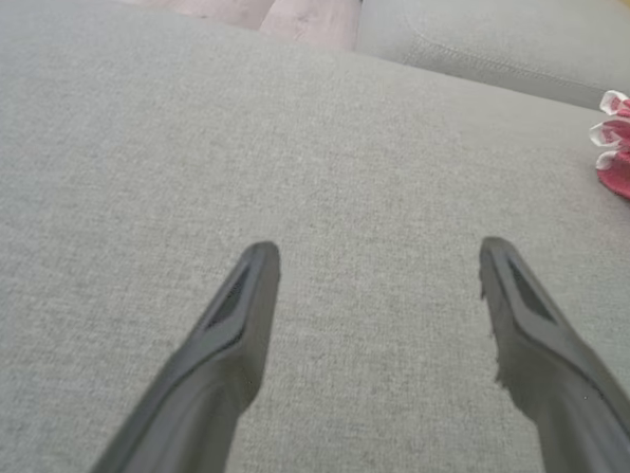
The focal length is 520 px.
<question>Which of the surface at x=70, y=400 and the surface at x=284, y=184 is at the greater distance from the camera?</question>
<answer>the surface at x=284, y=184</answer>
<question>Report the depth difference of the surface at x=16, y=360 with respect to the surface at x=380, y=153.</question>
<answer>approx. -11.9 cm</answer>
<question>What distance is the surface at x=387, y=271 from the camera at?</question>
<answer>approx. 23.8 cm</answer>
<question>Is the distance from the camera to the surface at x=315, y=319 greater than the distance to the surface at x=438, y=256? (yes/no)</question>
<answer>no</answer>
